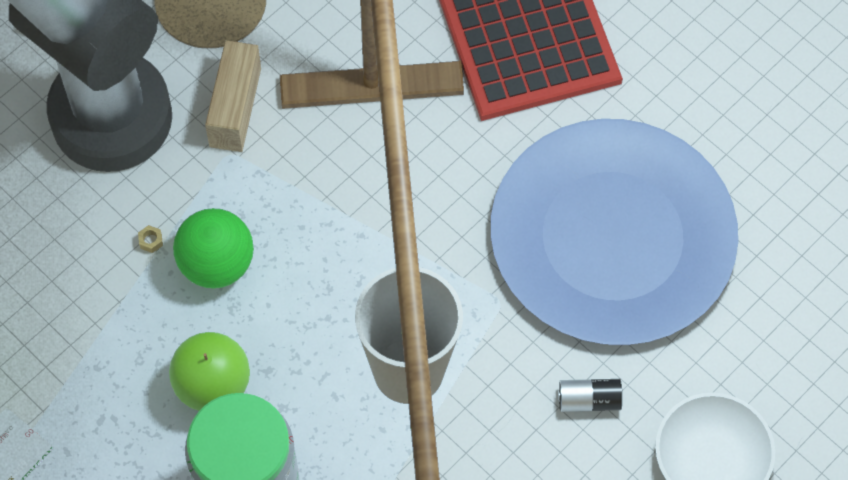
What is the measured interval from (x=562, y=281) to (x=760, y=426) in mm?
206

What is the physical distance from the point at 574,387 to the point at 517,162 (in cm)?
21.2

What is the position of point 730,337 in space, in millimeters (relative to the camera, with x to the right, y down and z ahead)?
(256, 81, 1715)

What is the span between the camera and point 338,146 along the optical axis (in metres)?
1.784

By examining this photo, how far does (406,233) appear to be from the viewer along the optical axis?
1272 millimetres

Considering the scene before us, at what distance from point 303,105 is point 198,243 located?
0.186m

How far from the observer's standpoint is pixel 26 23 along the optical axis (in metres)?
1.614

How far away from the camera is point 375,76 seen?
1.775 meters

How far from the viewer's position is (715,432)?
5.502ft

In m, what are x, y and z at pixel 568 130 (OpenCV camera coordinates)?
(0.125, -0.095, 1.773)

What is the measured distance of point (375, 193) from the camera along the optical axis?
5.795 ft

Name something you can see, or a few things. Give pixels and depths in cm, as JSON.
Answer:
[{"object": "battery", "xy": [590, 395], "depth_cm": 166.7}, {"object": "plate", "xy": [614, 231], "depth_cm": 174.9}]

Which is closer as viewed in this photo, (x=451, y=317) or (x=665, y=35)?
(x=451, y=317)

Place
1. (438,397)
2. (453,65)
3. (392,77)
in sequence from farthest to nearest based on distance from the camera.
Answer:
(453,65), (438,397), (392,77)

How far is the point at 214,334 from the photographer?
5.442 feet

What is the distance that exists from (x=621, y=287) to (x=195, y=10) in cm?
45.6

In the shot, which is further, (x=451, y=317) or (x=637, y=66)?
(x=637, y=66)

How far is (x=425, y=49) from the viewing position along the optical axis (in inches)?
71.80
